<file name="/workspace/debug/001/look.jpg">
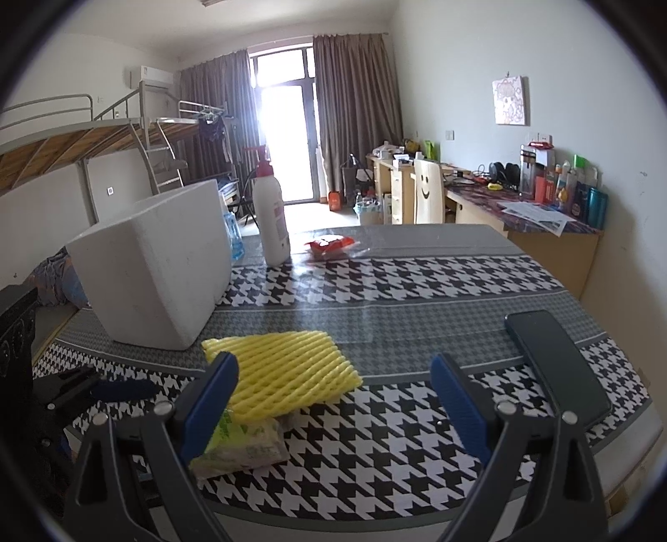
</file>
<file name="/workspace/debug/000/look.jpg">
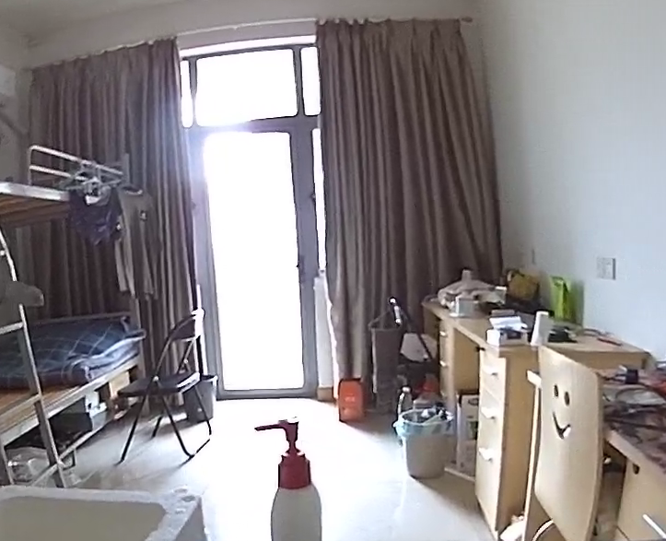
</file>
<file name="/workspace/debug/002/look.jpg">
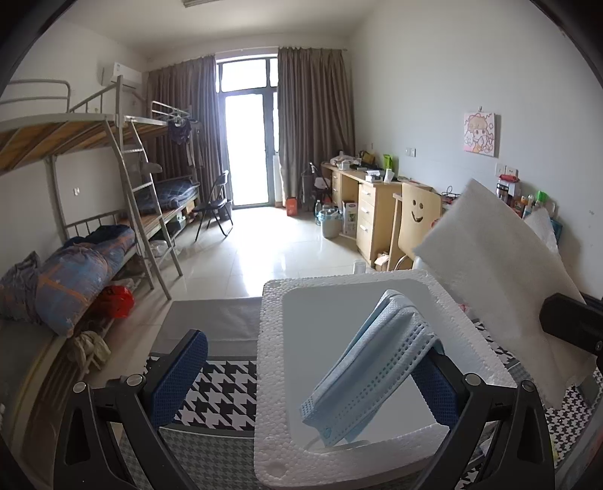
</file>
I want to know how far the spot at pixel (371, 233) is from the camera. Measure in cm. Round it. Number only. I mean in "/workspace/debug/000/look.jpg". 385
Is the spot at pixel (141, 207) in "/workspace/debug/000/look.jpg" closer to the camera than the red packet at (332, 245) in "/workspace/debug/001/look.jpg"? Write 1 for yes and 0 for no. 0
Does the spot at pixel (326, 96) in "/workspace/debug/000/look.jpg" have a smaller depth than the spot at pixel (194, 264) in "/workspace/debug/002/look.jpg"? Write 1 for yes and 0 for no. 0
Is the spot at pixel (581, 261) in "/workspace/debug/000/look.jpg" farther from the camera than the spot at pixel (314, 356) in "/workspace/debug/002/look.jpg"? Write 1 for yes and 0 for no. 1
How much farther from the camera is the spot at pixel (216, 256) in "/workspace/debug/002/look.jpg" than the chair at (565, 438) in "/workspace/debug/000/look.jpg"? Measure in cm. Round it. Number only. 112
